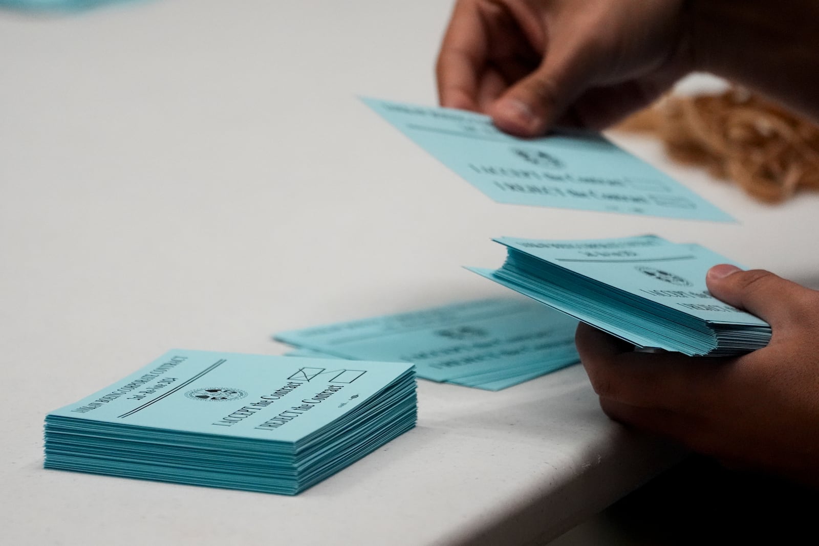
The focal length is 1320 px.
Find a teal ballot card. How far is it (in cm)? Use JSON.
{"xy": [545, 167], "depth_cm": 61.6}
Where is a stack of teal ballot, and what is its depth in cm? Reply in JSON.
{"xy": [235, 419], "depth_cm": 46.0}
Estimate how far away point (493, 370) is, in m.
0.569
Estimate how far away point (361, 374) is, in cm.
49.7
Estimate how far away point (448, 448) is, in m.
0.487
